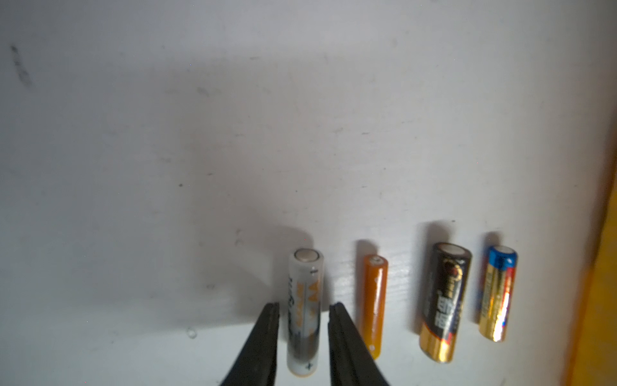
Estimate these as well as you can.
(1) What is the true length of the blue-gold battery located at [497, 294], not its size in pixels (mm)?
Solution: about 44 mm
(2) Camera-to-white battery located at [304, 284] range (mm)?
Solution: about 80 mm
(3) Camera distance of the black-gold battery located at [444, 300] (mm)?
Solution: about 92 mm
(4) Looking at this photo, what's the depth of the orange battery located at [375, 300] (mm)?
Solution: about 92 mm
